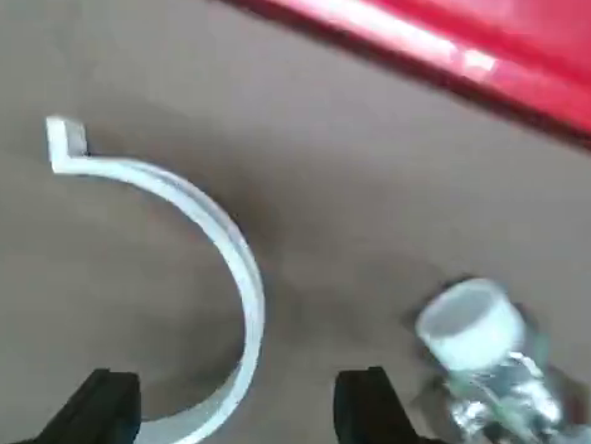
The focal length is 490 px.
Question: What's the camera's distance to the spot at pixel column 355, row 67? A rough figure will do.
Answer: Approximately 9 inches.

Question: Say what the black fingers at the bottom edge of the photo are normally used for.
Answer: Gripping objects

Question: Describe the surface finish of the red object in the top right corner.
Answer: Smooth and glossy

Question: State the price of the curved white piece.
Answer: Can't tell from the photo

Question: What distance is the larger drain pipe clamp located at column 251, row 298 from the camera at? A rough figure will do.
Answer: Approximately 9 inches.

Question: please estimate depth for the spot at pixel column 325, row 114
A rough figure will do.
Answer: Approximately 9 inches.

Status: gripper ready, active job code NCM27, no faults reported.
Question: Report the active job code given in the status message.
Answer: NCM27

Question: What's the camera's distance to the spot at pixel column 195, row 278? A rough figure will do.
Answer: Approximately 10 inches.

